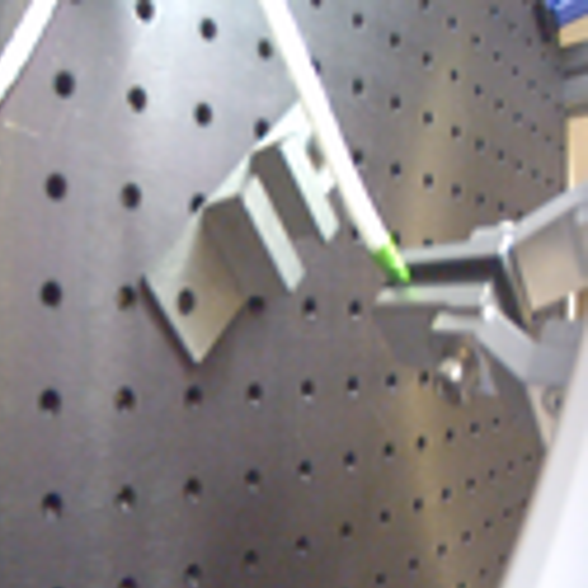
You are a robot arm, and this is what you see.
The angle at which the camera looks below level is 53 deg.
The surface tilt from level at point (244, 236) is 89 deg.
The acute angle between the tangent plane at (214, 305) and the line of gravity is 87 deg.
